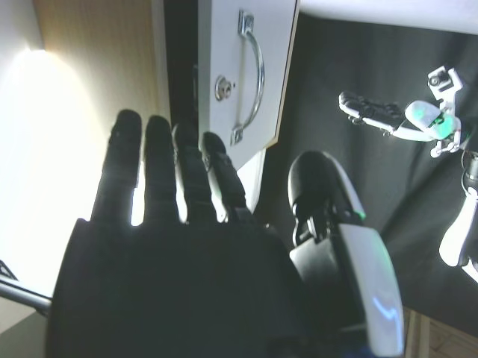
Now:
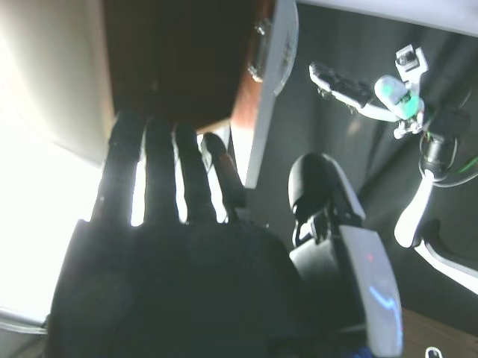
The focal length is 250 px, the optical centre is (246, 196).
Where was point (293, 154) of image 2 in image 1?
hidden
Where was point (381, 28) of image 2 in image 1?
[418, 46]
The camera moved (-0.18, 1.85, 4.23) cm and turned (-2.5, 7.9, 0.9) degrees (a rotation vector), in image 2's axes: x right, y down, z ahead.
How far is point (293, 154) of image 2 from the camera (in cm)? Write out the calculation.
In image 1: hidden, so can't triangulate
Estimated depth ≈ 116.1 cm
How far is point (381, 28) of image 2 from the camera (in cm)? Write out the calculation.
In image 1: (418, 46)
Lens distortion: too large to triangulate
Estimated depth ≈ 84.1 cm
